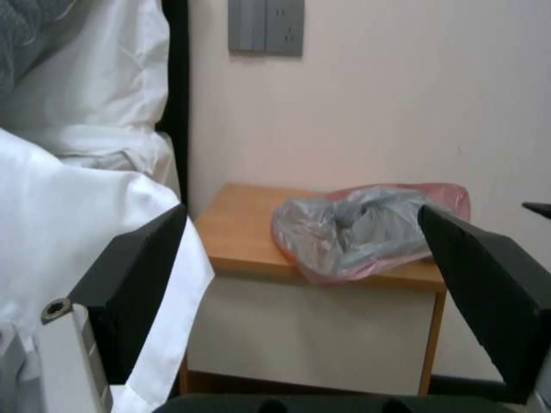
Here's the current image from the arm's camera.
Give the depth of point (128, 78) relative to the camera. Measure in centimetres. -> Around 49.0 centimetres
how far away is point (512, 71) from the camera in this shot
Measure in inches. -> Around 24.5 inches
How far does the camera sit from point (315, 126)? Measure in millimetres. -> Around 663 millimetres
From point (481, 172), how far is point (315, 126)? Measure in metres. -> Around 0.410 metres
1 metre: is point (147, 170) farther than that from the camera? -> No
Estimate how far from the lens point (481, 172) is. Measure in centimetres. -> Around 66.8 centimetres
